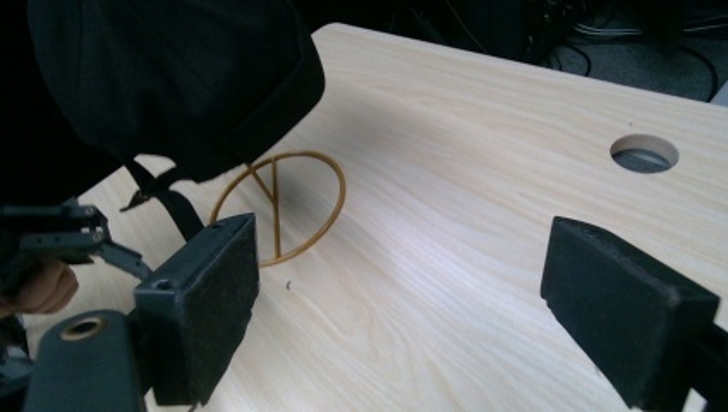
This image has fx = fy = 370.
**Question:** Quick check: how far is point (x=81, y=278) from the black strap at (x=167, y=201)?
[A] 158 millimetres
[B] 101 millimetres
[C] 246 millimetres
**Answer:** C

**Question:** What's the camera depth reading for point (x=306, y=78)?
[A] 350 millimetres
[B] 243 millimetres
**Answer:** B

**Question:** Relative to the camera, is point (x=606, y=352) nearer than point (x=546, y=224)?
[A] Yes
[B] No
**Answer:** A

**Question:** Depth ordering question: point (x=81, y=278) in front of the black strap at (x=167, y=201) relative to the camera?
[A] No
[B] Yes
**Answer:** A

**Question:** What distance separates point (x=100, y=220) from point (x=546, y=224)?
[A] 139 millimetres
[B] 546 millimetres
[C] 346 millimetres
[D] 220 millimetres
**Answer:** C

**Question:** Does the camera see point (x=416, y=95) at a greater distance than point (x=433, y=354)?
[A] Yes
[B] No
**Answer:** A

